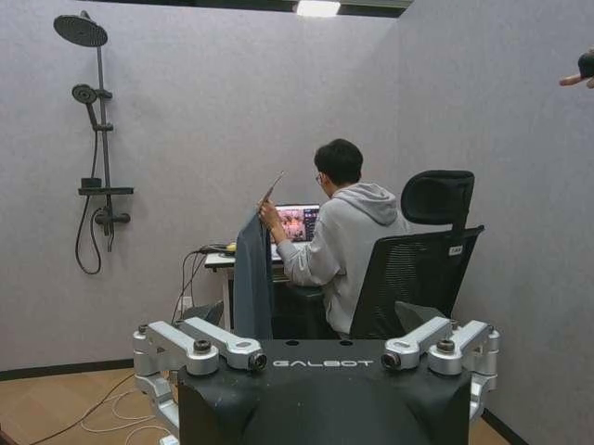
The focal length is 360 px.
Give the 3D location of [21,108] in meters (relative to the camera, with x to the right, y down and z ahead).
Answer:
(-1.546, -0.659, 2.040)

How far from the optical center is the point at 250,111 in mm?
2243

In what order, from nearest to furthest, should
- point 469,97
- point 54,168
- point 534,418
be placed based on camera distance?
point 534,418 < point 469,97 < point 54,168

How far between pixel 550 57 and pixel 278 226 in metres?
1.153

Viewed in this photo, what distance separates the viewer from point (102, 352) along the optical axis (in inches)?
87.89

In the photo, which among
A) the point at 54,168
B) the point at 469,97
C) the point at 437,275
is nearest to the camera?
the point at 437,275

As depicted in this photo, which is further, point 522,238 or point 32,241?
point 32,241

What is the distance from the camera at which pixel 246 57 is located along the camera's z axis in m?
2.209

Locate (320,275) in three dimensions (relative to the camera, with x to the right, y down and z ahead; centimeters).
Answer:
(9.7, 18.9, 135.2)

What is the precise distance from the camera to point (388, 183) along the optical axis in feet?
7.924

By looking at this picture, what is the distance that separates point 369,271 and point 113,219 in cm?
165.4

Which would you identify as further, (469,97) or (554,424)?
(469,97)

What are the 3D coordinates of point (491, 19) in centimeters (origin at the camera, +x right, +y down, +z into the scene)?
(83.1, -86.8, 152.6)

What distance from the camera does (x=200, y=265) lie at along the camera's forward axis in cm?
227.0

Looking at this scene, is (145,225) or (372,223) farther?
(145,225)

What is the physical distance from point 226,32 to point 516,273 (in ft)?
6.595

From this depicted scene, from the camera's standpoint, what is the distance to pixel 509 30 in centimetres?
143.8

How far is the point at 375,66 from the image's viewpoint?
7.668ft

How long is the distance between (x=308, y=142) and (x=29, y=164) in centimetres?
164.6

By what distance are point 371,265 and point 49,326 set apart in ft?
6.839

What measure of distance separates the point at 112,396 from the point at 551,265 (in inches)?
85.29

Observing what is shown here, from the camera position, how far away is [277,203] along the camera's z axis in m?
2.278

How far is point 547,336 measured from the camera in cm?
132.7
